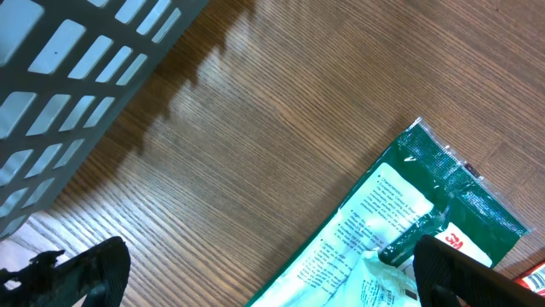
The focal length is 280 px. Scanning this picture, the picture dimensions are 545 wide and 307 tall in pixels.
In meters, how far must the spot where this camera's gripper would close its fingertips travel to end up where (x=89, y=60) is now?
0.129

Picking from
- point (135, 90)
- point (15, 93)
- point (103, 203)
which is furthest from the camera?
point (103, 203)

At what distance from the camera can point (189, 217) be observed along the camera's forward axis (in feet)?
0.802

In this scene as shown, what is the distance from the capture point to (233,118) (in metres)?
0.236

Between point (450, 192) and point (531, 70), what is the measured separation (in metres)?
0.121

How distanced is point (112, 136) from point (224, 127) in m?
0.100

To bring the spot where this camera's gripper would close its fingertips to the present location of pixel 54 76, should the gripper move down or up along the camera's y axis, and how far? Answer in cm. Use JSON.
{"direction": "up", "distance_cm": 6.9}

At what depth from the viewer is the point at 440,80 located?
0.745ft

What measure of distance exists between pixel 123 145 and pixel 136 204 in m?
0.053

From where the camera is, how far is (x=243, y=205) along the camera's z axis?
9.50 inches

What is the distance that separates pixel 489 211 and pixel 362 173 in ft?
0.350

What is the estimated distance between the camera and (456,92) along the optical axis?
0.745 feet

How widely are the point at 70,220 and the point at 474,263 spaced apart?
29.9 cm

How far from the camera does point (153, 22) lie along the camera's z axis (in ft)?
0.537

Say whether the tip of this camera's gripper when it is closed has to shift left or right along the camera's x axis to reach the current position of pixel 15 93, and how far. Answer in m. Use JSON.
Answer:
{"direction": "left", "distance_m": 0.110}

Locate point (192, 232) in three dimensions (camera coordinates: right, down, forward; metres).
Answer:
(-0.072, 0.070, 0.245)

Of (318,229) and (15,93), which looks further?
(318,229)

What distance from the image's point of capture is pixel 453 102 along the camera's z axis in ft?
0.748

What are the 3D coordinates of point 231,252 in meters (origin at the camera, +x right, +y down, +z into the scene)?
(-0.038, 0.088, 0.246)

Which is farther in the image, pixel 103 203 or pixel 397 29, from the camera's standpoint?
pixel 103 203

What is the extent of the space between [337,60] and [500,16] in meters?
0.134

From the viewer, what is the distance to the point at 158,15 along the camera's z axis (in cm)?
16.3

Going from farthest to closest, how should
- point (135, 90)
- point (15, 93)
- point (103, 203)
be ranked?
point (103, 203) → point (135, 90) → point (15, 93)

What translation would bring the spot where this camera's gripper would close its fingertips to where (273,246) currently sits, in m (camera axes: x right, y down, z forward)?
(0.001, 0.047, 0.148)

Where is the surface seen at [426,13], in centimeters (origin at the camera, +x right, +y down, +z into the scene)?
(12.5, -11.5, 22.3)

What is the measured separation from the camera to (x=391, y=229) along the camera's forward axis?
222mm

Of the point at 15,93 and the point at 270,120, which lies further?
the point at 270,120
